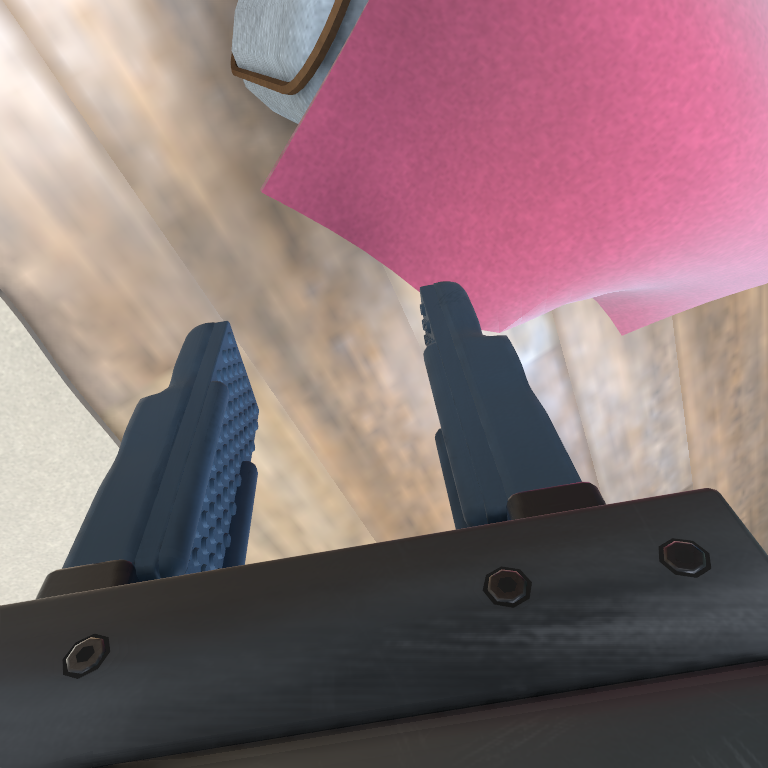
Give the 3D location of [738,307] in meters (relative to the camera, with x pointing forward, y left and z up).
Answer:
(0.783, -0.460, 0.099)

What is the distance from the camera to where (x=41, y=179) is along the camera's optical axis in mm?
436

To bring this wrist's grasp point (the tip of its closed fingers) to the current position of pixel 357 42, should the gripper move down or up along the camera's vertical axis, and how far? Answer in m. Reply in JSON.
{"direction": "up", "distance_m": 0.123}

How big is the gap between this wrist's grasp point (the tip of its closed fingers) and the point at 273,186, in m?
0.134

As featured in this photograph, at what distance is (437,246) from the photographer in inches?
11.28

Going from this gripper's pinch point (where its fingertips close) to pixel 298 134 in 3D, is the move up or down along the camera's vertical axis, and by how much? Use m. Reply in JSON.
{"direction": "up", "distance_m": 0.095}

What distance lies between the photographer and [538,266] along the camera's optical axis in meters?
0.282

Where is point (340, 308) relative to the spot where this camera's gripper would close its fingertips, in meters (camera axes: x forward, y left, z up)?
(0.420, 0.029, 0.063)

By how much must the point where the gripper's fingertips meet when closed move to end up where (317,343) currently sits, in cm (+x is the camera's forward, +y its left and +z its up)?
(42.9, 5.2, 3.1)

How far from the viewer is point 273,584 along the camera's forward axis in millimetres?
65

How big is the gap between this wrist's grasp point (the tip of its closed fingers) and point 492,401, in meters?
0.061

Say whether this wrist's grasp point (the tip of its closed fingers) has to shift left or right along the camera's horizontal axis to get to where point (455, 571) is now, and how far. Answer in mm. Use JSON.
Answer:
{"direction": "right", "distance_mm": 20}

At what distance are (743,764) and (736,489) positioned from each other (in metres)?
1.118

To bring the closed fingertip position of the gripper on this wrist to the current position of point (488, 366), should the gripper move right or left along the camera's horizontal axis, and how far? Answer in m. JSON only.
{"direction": "right", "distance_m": 0.031}

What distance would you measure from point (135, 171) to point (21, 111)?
0.257 ft

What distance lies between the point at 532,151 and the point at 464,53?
0.047 meters

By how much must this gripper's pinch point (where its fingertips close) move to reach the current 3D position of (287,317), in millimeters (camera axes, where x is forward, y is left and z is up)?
(405, 77, 53)

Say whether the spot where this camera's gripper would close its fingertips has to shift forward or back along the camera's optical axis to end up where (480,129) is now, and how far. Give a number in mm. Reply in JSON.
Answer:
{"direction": "forward", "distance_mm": 98}

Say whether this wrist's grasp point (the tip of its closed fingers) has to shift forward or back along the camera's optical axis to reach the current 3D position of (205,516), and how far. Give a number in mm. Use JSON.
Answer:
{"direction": "back", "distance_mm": 48}

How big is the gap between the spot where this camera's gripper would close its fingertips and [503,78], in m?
0.146
